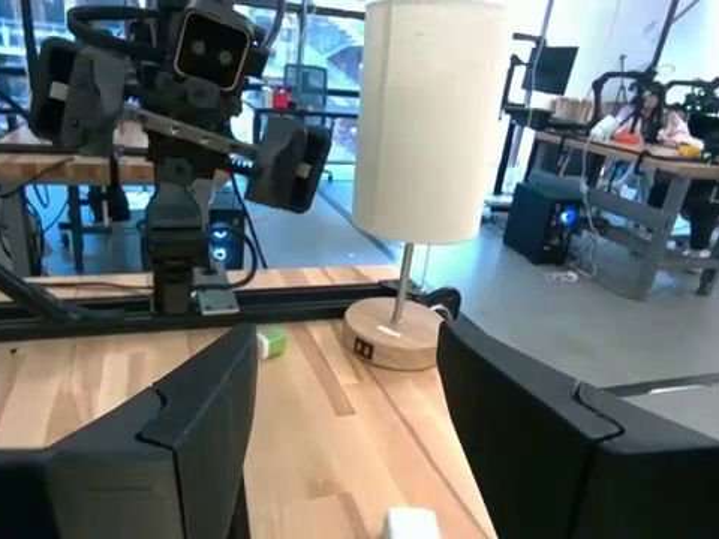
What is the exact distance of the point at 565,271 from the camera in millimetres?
3449

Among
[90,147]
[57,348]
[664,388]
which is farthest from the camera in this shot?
[664,388]

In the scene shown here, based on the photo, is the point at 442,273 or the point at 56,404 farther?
the point at 442,273

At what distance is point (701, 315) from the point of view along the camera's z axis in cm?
305.3

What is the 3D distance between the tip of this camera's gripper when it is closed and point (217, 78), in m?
0.274

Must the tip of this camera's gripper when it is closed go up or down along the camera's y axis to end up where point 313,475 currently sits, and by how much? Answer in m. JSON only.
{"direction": "down", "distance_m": 0.168}

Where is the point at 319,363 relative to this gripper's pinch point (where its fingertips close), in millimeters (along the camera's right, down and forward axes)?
(-50, 98, 496)

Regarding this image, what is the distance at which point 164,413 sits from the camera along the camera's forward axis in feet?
0.208

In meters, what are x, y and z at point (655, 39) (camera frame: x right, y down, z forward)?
(2.137, -1.671, 3.730)

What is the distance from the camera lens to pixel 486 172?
0.560 metres

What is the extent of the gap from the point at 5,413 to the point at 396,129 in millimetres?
485

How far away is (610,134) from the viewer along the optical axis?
3542 millimetres

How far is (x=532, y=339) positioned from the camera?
8.247 feet

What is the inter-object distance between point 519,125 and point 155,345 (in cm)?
393.3

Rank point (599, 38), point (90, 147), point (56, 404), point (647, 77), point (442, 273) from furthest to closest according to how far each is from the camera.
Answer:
point (599, 38) > point (647, 77) > point (442, 273) > point (56, 404) > point (90, 147)

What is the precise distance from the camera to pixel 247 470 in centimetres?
43.4

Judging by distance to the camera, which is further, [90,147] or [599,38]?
[599,38]

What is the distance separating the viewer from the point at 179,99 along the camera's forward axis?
0.303m

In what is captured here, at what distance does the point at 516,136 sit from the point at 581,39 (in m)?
0.894

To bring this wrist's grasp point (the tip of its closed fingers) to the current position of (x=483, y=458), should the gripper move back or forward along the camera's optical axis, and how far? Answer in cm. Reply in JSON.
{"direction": "back", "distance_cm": 2.0}

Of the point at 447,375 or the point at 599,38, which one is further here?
the point at 599,38

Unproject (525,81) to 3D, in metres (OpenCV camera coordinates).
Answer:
(1.316, -1.509, 4.040)

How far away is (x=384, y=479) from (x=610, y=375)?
2164 millimetres

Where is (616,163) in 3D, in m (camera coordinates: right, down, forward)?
(1.758, -0.729, 3.527)

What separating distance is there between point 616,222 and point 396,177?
3.493 metres

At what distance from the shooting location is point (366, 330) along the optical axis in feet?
2.077

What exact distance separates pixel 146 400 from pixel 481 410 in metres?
0.057
